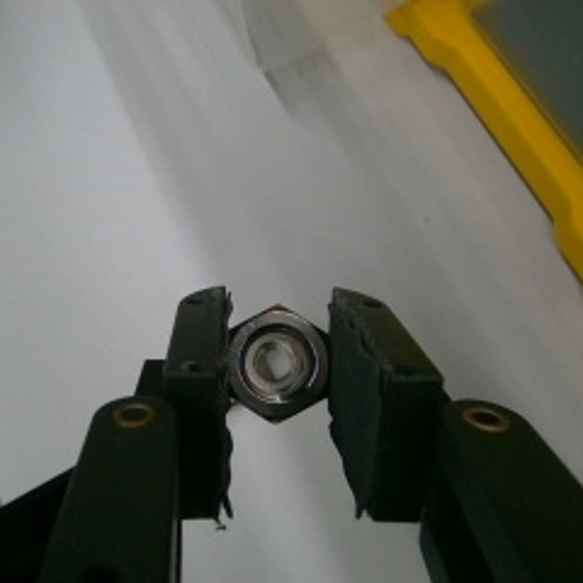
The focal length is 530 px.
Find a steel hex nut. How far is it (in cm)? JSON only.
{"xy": [278, 346], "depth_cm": 9.5}
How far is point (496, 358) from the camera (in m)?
0.189
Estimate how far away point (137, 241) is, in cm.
22.6
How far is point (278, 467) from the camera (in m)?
0.190
